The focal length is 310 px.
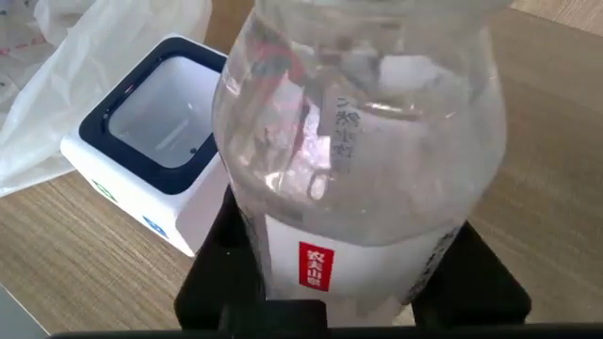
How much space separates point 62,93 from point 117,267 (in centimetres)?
11.1

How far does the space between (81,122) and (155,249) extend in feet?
0.296

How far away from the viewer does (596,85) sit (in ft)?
0.860

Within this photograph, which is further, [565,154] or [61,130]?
[565,154]

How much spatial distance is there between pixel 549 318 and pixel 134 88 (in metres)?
0.289

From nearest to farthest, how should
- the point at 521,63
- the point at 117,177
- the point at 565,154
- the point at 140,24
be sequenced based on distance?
the point at 117,177 < the point at 140,24 < the point at 565,154 < the point at 521,63

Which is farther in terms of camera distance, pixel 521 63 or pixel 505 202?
pixel 521 63

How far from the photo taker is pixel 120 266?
0.647ft

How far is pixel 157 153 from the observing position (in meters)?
0.172

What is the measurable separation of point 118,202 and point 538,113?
0.325 m

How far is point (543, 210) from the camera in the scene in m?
0.211

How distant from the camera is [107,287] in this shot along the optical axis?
0.628 ft

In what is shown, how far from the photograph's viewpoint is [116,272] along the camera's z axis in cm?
19.5

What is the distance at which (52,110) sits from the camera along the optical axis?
172 millimetres

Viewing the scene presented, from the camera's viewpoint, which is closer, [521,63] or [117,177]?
[117,177]

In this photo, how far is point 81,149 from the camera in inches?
6.95

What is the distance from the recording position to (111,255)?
0.201m

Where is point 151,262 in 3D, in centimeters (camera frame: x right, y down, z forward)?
(-9.6, 6.1, 19.8)

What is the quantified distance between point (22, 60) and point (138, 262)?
0.240 m

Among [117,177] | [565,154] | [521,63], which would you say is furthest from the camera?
[521,63]

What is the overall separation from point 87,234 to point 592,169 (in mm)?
364

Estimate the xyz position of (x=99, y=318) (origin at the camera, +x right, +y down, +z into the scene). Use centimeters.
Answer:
(-12.1, 9.0, 18.3)

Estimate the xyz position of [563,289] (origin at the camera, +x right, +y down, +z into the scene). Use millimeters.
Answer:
(161, 74, 186)
